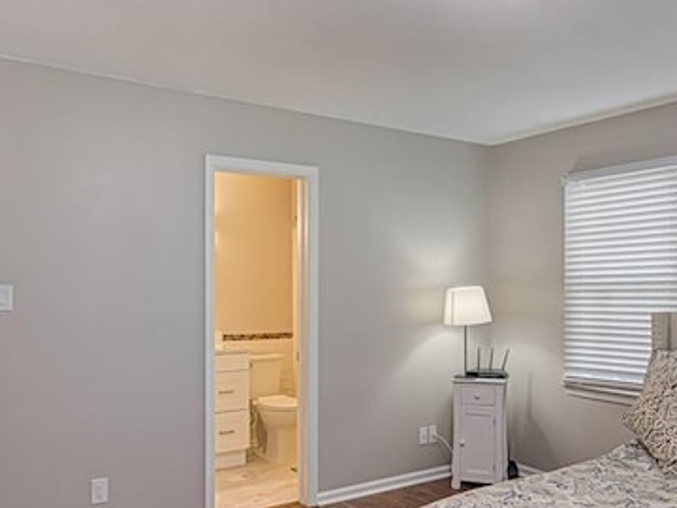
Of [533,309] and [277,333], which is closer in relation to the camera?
[533,309]

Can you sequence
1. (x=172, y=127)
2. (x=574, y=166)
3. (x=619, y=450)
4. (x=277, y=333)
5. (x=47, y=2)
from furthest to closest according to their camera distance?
(x=277, y=333) > (x=574, y=166) > (x=172, y=127) > (x=619, y=450) > (x=47, y=2)

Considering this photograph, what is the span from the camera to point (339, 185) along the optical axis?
431 cm

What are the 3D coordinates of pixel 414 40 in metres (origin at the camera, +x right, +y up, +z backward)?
(0.33, 0.93, -2.96)

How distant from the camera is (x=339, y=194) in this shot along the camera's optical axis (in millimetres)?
4310

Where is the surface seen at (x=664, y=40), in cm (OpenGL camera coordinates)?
(142, 92, -292)

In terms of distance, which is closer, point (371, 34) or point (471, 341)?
point (371, 34)

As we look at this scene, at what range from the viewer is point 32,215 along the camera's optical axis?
3.27 meters

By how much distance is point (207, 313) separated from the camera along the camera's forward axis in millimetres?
3755

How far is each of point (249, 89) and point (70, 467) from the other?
2.15 meters

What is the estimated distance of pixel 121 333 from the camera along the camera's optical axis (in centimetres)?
349

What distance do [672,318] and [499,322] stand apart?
4.73 feet

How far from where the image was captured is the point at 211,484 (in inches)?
147

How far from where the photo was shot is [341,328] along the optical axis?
169 inches

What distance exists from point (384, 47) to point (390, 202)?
1593 millimetres

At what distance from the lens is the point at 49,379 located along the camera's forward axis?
329 centimetres

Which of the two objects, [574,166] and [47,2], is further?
[574,166]

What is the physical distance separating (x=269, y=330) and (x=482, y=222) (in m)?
2.11

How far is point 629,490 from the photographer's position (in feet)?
8.36

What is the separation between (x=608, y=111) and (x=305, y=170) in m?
1.89

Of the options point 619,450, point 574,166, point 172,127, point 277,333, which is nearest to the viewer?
point 619,450

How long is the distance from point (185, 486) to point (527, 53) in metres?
2.83

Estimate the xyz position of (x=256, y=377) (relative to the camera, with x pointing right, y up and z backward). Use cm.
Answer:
(-67, -102, -550)
